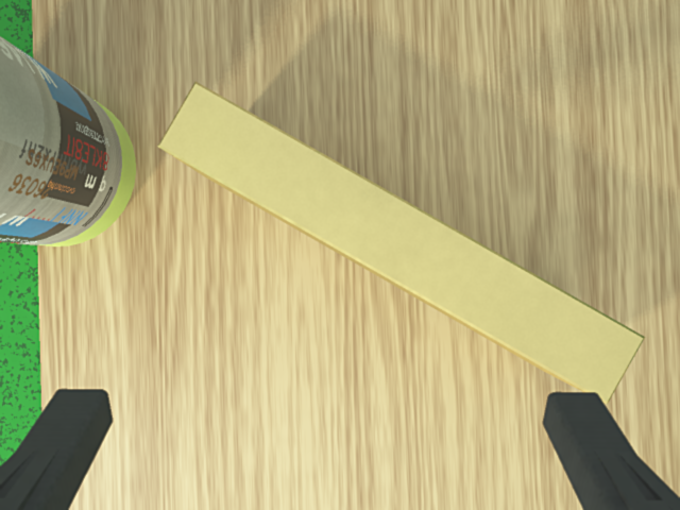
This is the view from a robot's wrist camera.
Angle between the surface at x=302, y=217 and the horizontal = 0 degrees
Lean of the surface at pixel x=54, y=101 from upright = 0 degrees
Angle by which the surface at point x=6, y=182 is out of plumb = 0 degrees
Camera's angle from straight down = 2 degrees
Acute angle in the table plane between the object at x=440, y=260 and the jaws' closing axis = 29 degrees
